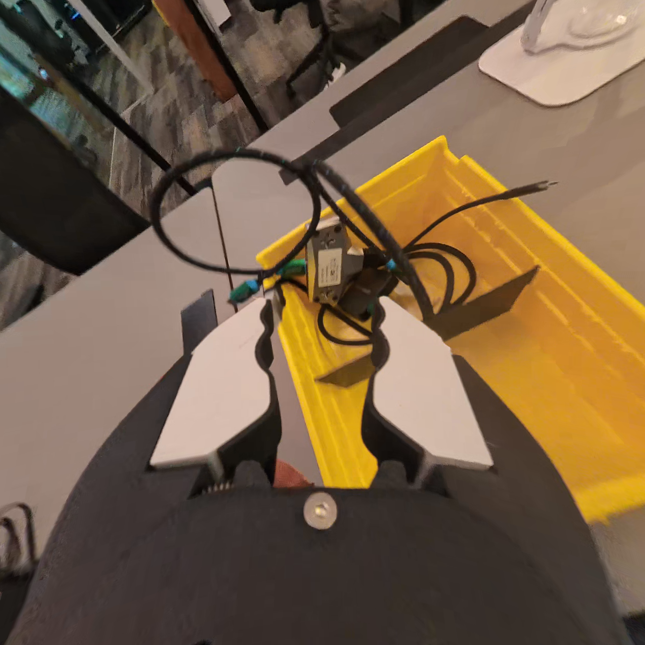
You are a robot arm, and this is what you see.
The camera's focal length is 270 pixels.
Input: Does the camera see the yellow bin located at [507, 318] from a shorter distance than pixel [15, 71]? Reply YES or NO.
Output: YES
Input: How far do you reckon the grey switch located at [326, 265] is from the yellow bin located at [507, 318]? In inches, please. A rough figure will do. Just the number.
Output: 7
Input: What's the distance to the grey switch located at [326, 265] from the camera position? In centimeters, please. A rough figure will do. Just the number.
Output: 29
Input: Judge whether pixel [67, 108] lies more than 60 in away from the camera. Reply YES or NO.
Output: YES
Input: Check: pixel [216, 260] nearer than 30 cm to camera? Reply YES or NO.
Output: NO
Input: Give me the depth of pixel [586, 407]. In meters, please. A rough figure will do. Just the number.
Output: 0.22
